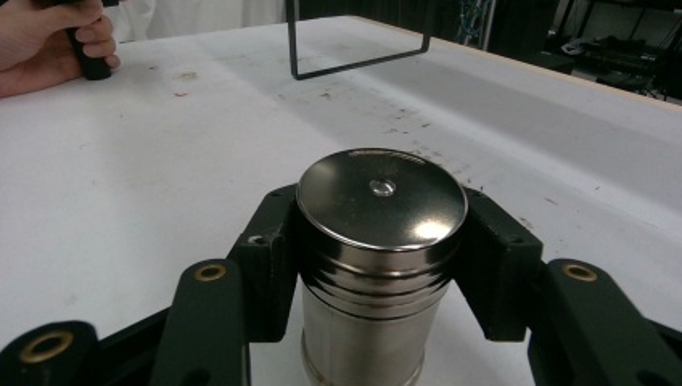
distance camera to the metal cylinder at (378, 242) (cm) ... 6.8
depth offset the point at (608, 224) relative to the point at (378, 288) (cm) ... 12.4
closer to viewer the point at (668, 245) vs the point at (237, 16) ... point at (668, 245)
point-to-point distance the metal cylinder at (378, 242)–the point at (378, 288) (cm) ... 1.0
closest to lens, the point at (657, 234) or the point at (320, 188) ... point at (320, 188)
range to the point at (71, 108) (cm) ... 30.0
3D distance between the point at (237, 16) and the point at (71, 108) (cm) ... 155.5
distance the point at (608, 224) to the point at (657, 234) (cm) ... 2.3
